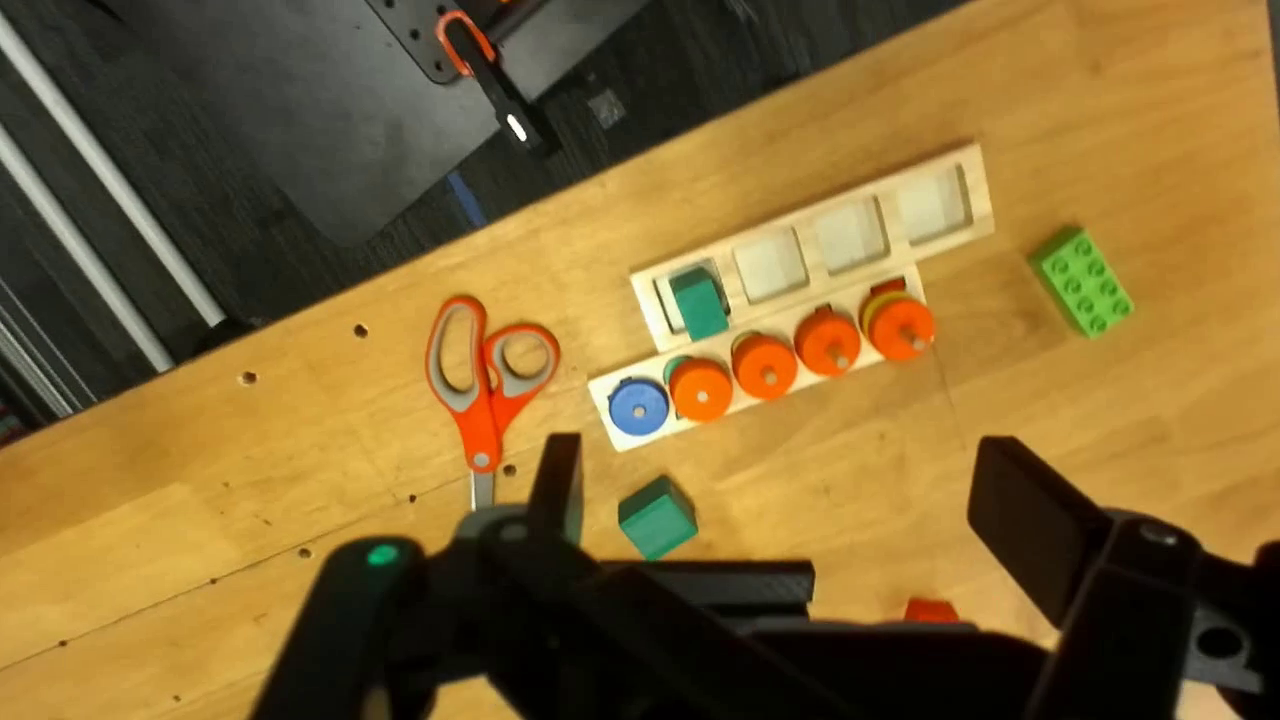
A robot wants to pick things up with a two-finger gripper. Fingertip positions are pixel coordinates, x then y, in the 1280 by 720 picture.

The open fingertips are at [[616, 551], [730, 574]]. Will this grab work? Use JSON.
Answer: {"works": false, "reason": "misses"}

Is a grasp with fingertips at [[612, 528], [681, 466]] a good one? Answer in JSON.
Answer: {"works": true}

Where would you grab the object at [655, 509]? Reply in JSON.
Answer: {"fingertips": [[595, 507], [715, 522]]}

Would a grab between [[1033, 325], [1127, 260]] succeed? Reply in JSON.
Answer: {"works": true}

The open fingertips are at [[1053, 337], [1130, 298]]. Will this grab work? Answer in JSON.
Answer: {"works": true}

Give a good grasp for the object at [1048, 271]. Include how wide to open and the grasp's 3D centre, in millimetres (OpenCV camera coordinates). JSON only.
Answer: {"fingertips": [[1034, 308], [1111, 255]], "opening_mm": 53, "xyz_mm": [266, -51, 454]}

